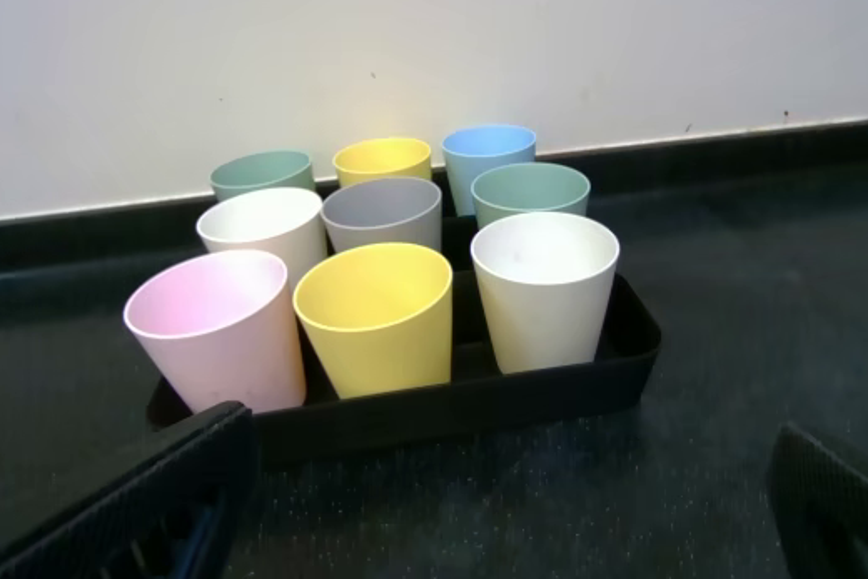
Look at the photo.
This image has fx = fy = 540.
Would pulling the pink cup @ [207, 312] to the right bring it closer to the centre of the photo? yes
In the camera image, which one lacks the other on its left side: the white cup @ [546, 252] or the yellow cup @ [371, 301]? the yellow cup
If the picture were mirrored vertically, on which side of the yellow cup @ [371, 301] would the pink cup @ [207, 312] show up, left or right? left
